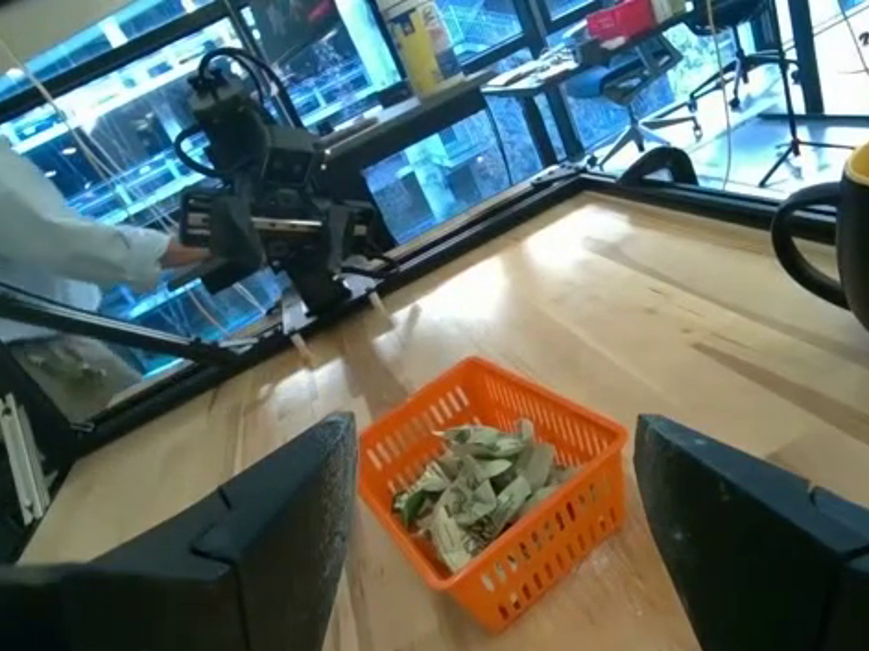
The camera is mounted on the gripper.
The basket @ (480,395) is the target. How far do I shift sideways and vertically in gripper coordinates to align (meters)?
right 0.013 m and down 0.117 m

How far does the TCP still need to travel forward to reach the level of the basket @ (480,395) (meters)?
0.251 m

